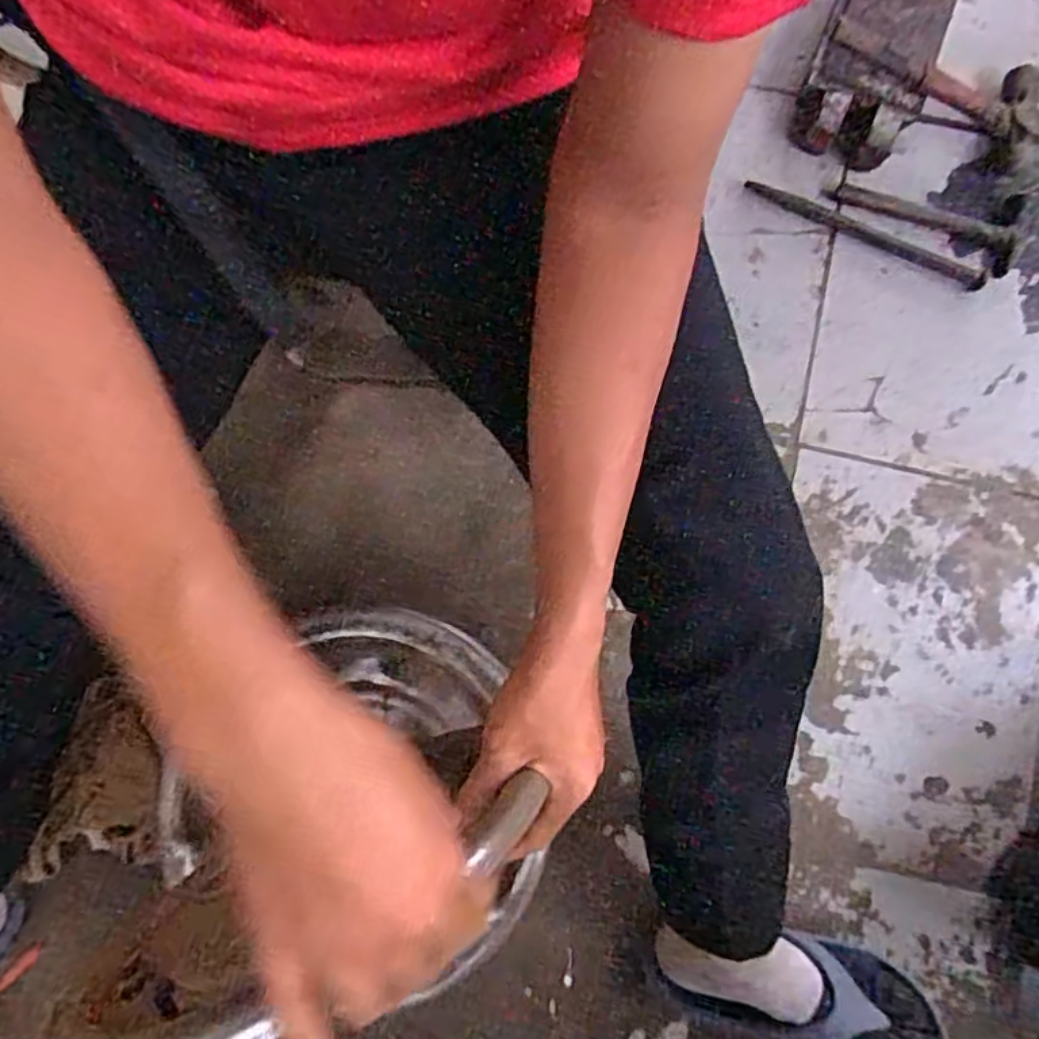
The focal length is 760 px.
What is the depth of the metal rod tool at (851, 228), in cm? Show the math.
Edge pixels: (744, 185), (986, 285)
Actual size parallel to the image plane ~ 28.8 cm
Size in the image = sqrt((986 - 744)**2 + (285 - 185)**2) = 262 px
Distance = focal length * actual size / size in the image = 760 * 28.8 / 262 = 83.5 cm
